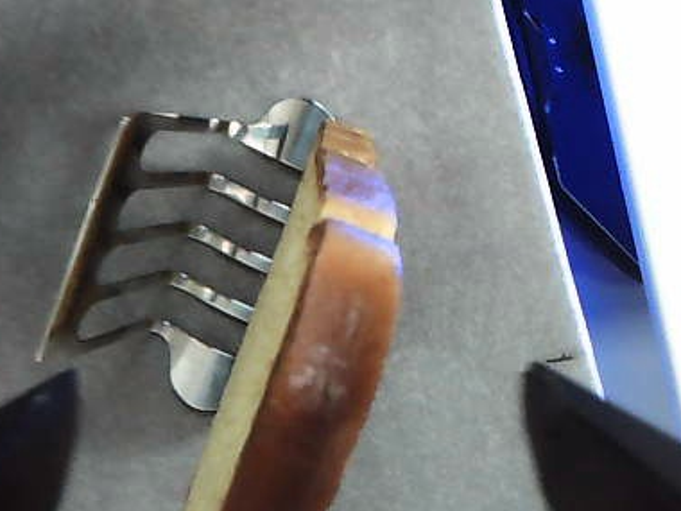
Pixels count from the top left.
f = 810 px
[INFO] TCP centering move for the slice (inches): right 0.1, up 0.6
